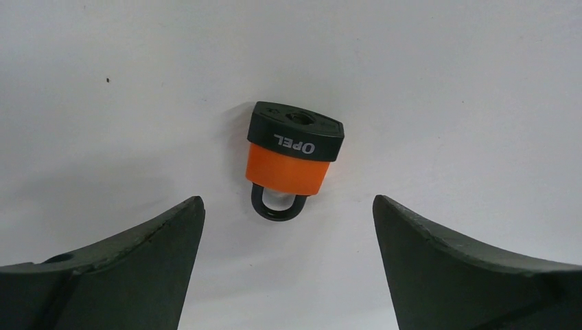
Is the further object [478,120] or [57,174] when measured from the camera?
[57,174]

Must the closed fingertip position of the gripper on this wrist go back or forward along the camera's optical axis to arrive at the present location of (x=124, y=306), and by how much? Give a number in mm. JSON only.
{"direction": "back", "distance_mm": 72}

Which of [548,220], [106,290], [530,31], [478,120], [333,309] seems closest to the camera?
[106,290]

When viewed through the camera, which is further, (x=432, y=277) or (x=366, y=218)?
(x=366, y=218)

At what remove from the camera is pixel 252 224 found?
20.0cm

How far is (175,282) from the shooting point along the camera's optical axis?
0.111m

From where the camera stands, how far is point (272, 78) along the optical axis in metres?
0.149

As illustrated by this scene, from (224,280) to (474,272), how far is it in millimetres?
202

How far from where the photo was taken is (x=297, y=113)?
0.488ft

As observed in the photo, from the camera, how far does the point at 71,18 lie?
0.141 metres

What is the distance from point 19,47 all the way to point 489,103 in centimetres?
24.1

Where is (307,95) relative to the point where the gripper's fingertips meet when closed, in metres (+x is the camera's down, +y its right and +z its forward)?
(-0.054, 0.010, 0.003)

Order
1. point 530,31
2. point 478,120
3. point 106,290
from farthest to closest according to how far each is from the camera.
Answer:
1. point 478,120
2. point 530,31
3. point 106,290

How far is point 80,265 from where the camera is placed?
6.4 centimetres

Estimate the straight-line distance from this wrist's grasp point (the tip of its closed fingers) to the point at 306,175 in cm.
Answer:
1.6

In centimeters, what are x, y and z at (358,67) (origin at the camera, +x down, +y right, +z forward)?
(-4.8, 3.2, 14.4)

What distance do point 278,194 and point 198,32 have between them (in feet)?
0.328

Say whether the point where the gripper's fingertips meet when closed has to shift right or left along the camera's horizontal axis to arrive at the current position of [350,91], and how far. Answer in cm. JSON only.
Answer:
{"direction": "right", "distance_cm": 3.2}

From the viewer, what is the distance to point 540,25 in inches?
5.11

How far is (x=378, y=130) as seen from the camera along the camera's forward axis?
0.160 m

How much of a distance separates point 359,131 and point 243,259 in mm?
127

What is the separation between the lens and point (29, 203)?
0.204 m

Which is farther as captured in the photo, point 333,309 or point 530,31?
point 333,309

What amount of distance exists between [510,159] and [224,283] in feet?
0.701

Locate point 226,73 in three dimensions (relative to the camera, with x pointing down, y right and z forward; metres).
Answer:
(-0.047, -0.034, 0.149)

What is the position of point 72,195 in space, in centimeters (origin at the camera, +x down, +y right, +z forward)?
(2.0, -14.9, 19.8)

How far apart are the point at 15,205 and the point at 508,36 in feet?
1.034
